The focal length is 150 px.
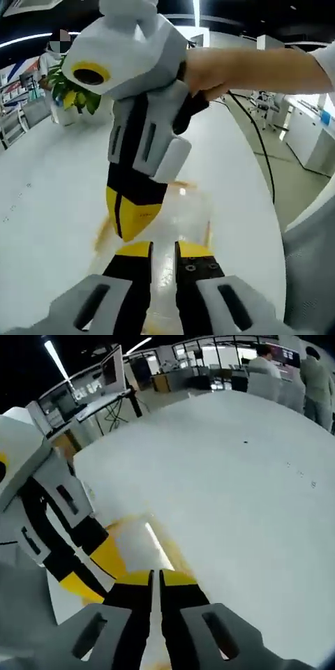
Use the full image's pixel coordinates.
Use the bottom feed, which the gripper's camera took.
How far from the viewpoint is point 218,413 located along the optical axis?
0.479m

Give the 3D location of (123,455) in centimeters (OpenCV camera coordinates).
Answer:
(-13.0, -14.0, 41.3)

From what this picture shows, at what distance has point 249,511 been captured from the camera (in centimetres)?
22.4

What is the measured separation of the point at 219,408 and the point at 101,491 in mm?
578

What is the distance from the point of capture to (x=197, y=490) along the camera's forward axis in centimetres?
27.4

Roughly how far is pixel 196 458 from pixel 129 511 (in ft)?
0.632

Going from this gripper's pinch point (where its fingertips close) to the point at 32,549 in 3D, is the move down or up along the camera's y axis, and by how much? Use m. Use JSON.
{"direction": "up", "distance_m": 0.019}

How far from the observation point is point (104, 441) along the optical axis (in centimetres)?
53.7

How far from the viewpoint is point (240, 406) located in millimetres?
514

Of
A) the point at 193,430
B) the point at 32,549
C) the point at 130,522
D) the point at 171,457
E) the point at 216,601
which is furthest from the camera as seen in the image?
the point at 193,430

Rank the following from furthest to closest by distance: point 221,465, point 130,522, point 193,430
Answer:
point 193,430, point 221,465, point 130,522

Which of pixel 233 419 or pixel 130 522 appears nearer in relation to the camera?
pixel 130 522

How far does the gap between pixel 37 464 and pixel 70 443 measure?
78.84 inches

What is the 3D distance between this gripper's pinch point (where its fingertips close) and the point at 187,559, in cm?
8.5

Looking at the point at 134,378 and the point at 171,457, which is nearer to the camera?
the point at 171,457

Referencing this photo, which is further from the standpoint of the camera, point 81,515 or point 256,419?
point 256,419

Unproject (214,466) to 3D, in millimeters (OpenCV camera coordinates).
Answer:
(102, -78, 305)

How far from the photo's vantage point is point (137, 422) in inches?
23.01

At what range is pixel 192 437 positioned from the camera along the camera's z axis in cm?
39.3

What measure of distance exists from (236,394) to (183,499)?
0.898 m

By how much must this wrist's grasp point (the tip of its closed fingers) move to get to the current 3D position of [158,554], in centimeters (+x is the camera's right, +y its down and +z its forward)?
(-1.2, 2.3, 8.7)

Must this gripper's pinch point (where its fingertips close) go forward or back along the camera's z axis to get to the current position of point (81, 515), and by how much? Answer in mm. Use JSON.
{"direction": "back", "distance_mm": 34}

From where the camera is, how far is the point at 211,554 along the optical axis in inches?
7.78

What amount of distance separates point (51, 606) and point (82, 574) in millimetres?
251

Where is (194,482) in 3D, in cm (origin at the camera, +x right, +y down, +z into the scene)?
(5.3, -3.9, 28.8)

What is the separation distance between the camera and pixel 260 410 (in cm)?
47.2

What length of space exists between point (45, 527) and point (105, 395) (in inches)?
32.43
